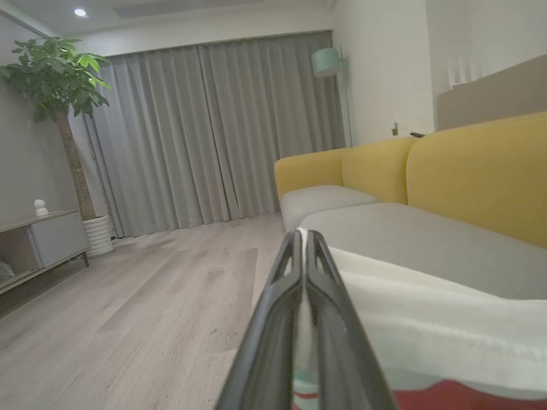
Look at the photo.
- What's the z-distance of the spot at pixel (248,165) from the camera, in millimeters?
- about 3409mm
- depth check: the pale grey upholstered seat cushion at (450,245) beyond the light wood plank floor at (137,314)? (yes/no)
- no
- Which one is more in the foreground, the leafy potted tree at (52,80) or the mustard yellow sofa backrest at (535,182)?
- the mustard yellow sofa backrest
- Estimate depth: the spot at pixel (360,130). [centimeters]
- about 279.5cm
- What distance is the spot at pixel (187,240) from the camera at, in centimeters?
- about 279.9cm
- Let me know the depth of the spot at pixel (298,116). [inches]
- about 132.2in
